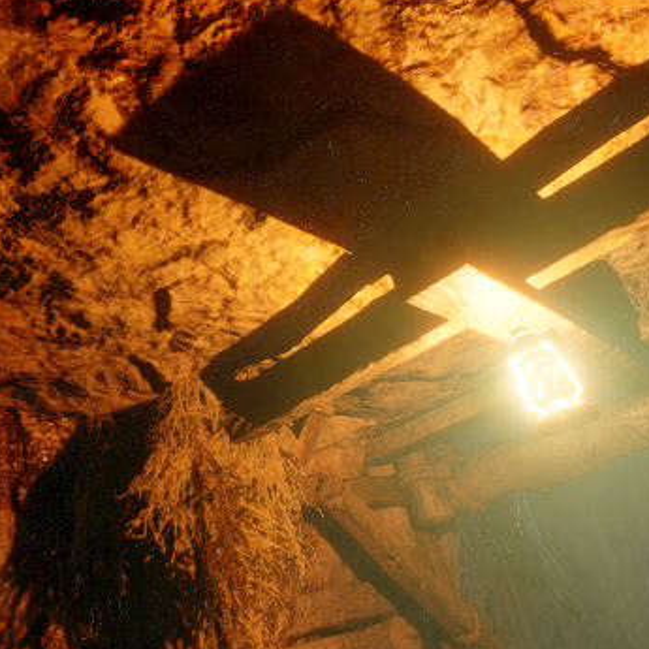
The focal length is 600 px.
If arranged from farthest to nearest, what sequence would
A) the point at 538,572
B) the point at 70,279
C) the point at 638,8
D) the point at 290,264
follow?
the point at 538,572 > the point at 290,264 > the point at 70,279 > the point at 638,8

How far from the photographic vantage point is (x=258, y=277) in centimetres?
279

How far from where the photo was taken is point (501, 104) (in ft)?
7.30

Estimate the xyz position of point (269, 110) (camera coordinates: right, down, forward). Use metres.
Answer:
(-0.18, -0.68, 1.83)

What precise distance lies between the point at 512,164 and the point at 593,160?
44cm

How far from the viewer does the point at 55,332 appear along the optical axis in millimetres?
2587

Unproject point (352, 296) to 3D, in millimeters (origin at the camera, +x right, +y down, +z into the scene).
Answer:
(134, -166, 3328)

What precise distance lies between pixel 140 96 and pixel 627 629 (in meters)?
9.90

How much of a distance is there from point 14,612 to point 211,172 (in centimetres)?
246

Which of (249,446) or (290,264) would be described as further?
(249,446)

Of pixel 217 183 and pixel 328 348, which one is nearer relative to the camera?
pixel 217 183

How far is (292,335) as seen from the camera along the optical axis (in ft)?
11.1

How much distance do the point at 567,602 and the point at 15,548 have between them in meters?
6.91

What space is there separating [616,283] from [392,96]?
2477 mm

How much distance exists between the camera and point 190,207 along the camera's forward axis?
2.19 meters

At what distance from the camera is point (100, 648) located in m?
3.19

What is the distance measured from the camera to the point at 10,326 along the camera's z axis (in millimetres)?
2429

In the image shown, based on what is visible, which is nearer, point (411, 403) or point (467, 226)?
point (467, 226)

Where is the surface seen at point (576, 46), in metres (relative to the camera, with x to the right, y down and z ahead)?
(0.83, -0.94, 2.08)

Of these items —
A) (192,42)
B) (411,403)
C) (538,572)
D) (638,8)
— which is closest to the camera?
(192,42)

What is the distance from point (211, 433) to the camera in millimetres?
3329

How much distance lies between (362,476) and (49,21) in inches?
170

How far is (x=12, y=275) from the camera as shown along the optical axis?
2.18m
